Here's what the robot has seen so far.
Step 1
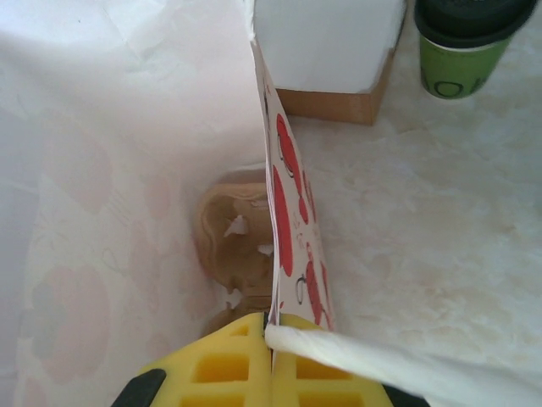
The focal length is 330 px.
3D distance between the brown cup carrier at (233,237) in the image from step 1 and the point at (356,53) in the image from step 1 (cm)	24.0
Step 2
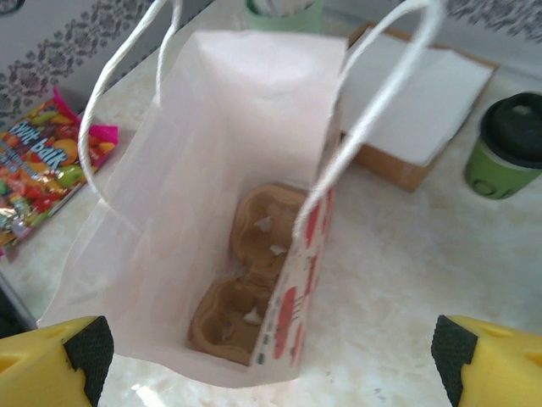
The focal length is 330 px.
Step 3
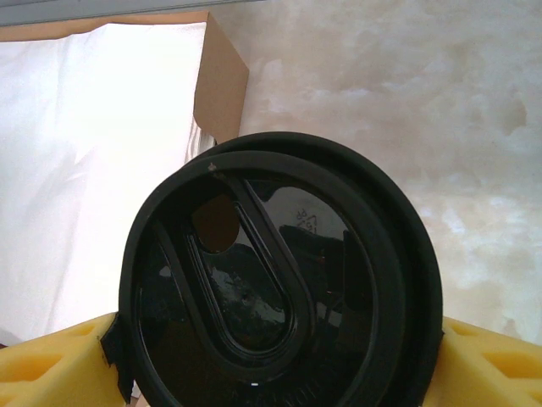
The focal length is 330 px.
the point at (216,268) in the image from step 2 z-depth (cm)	38.8
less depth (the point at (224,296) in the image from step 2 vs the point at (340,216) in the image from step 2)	point at (224,296) in the image from step 2
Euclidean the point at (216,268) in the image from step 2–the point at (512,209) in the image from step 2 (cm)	37.5
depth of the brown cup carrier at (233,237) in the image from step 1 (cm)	34.5
